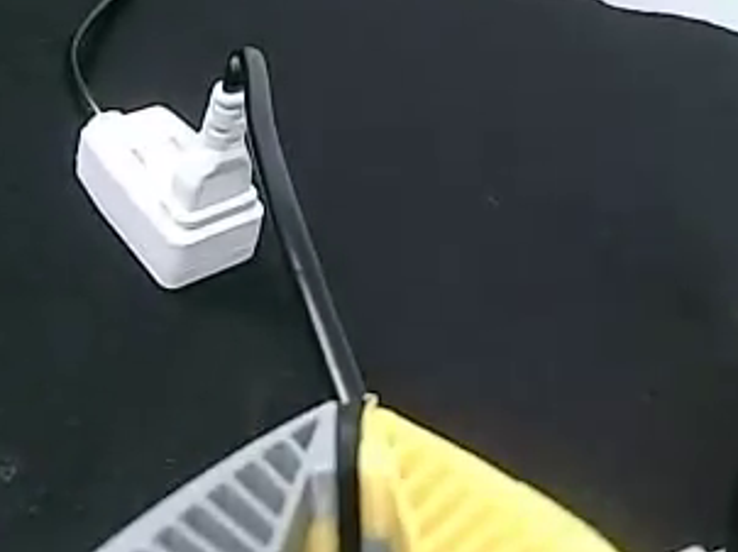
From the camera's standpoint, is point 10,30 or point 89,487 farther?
point 10,30

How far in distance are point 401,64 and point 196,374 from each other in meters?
0.168

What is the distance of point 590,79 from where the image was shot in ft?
1.391

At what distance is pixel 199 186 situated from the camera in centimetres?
26.4

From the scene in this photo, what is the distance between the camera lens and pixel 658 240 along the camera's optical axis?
36.4 centimetres

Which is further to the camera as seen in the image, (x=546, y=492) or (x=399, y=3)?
(x=399, y=3)

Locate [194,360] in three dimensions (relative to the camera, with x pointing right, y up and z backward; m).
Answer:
(-0.041, -0.020, -0.265)

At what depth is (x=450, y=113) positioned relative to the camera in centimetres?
37.6

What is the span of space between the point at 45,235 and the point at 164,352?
4.5 centimetres

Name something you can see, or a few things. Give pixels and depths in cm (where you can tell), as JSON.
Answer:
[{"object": "small white socket", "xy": [167, 186], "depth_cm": 27.3}, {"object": "thin black cable", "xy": [289, 233]}]

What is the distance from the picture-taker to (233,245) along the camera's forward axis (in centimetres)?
28.2

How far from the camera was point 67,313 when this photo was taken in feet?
0.864

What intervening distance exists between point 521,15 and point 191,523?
367mm

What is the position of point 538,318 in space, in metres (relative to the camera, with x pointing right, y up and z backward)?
(0.049, -0.012, -0.319)

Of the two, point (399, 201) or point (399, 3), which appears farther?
point (399, 3)

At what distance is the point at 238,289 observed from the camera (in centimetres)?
28.6

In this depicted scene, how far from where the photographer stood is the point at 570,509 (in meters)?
0.275

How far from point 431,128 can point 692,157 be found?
0.359 ft
